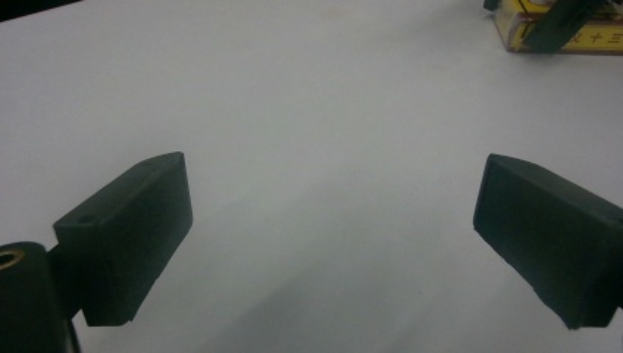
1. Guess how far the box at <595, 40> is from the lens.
221 millimetres
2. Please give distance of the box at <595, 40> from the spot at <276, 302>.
274 millimetres
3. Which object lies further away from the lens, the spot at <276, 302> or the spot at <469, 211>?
the spot at <469, 211>
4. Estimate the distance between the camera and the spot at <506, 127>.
179 millimetres
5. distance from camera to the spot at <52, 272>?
56 millimetres
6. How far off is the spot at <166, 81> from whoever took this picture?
226 millimetres
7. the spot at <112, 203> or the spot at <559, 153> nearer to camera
the spot at <112, 203>
